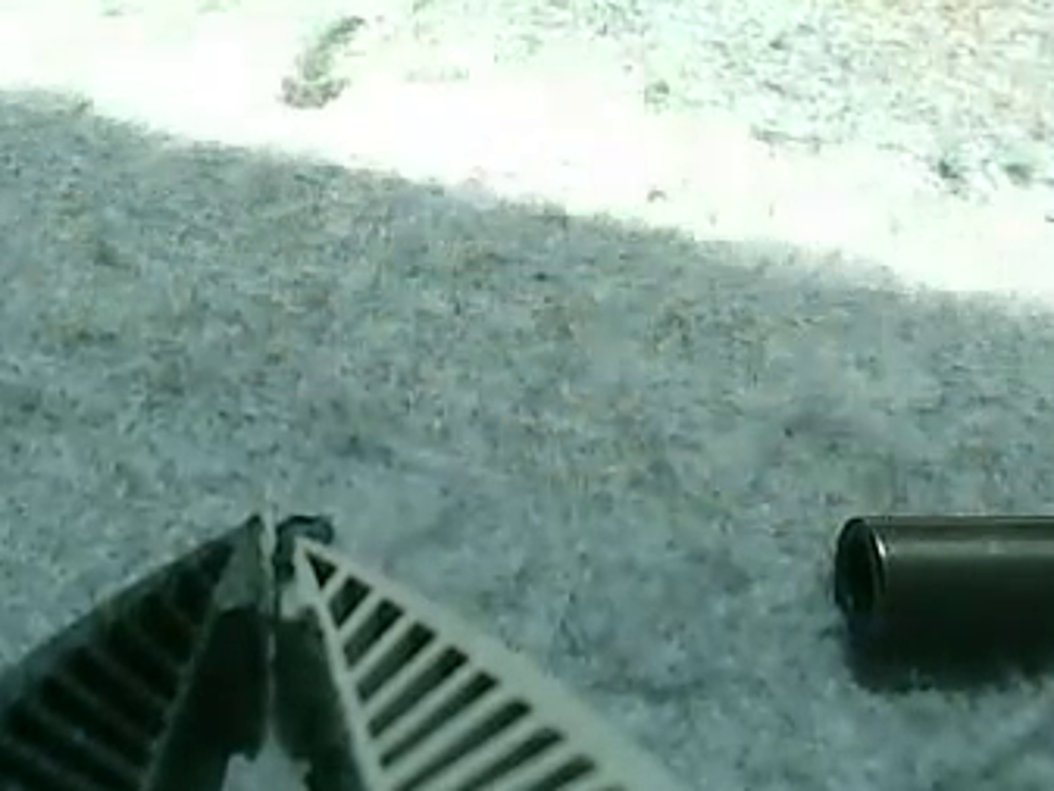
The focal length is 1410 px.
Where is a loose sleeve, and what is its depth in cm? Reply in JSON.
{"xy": [980, 576], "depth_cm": 19.6}
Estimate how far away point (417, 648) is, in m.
0.12
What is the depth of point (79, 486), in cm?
21.6
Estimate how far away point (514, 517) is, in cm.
21.6
